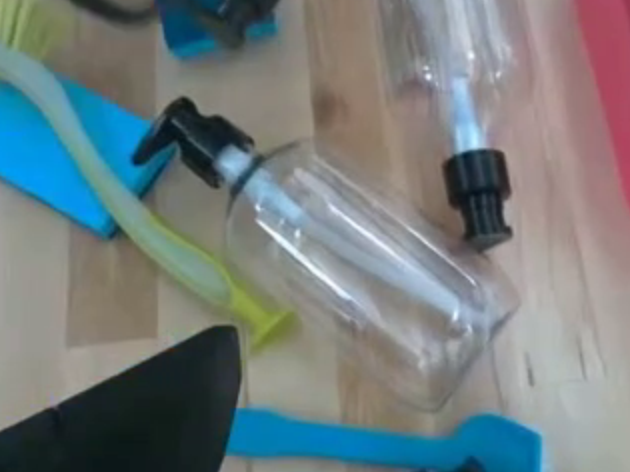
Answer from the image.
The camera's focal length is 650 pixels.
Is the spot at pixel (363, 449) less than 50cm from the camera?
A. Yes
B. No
A. Yes
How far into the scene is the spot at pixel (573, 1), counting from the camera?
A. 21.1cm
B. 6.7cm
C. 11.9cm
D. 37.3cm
D. 37.3cm
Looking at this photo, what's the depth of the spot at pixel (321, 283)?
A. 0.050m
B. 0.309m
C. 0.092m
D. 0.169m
B. 0.309m
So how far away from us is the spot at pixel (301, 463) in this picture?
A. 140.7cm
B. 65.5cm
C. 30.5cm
C. 30.5cm
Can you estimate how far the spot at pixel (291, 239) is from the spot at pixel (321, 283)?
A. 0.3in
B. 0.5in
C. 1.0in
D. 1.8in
C. 1.0in
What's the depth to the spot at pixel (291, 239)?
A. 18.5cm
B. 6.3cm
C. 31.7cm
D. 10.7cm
C. 31.7cm
